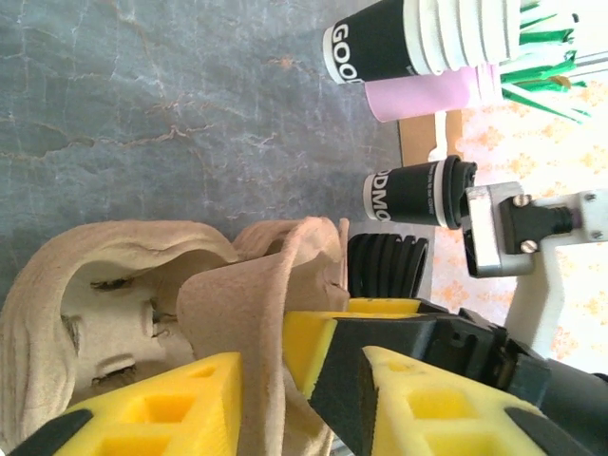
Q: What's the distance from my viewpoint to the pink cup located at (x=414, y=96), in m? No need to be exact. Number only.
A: 0.47
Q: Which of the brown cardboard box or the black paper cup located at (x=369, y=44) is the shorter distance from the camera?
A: black paper cup
